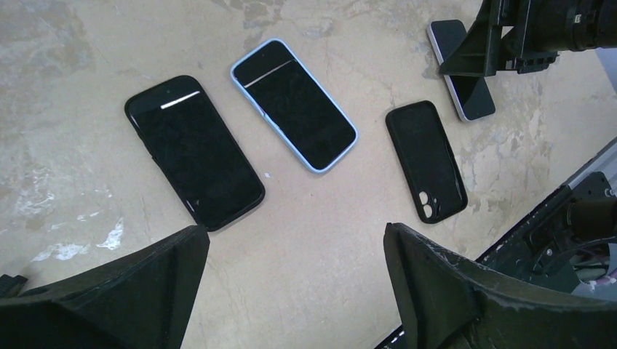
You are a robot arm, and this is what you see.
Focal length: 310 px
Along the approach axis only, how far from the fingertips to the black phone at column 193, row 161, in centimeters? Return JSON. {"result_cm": 13.7}
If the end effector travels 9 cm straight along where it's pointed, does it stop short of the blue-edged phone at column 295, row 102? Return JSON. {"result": true}
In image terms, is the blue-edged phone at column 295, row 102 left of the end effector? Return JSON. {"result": true}
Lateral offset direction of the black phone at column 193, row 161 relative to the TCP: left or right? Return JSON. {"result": "left"}
